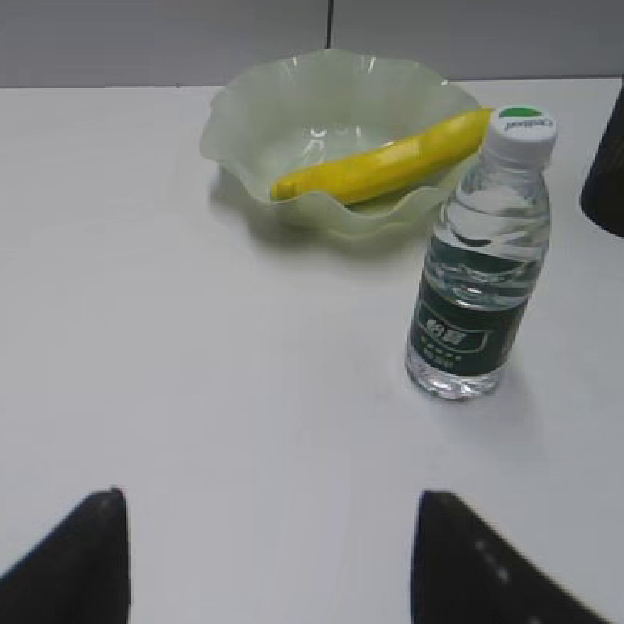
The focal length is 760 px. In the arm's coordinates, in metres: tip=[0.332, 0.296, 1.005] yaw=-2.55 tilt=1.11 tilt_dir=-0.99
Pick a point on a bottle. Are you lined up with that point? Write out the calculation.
Bottle: at (487, 247)
Going straight down, the gripper lands: below the image
Offset right in the image ≈ 0.113 m
Offset up in the image ≈ 0.224 m
Image right, in the arm's axes = (cos(yaw), sin(yaw)) = (cos(-2.55), sin(-2.55)) = (-0.830, -0.558)
Image up, in the arm's axes = (-sin(yaw), cos(yaw)) = (0.558, -0.830)
Move = offset right * image right + offset up * image up = 0.113 * (-0.830, -0.558) + 0.224 * (0.558, -0.830) = (0.031, -0.249) m
Goal = tip + move = (0.332, 0.296) + (0.031, -0.249) = (0.363, 0.047) m
Length of the move = sqrt(0.031^2 + (-0.249)^2) = 0.251 m
Lined up (within 0.02 m)? 0.251 >= 0.02, so no
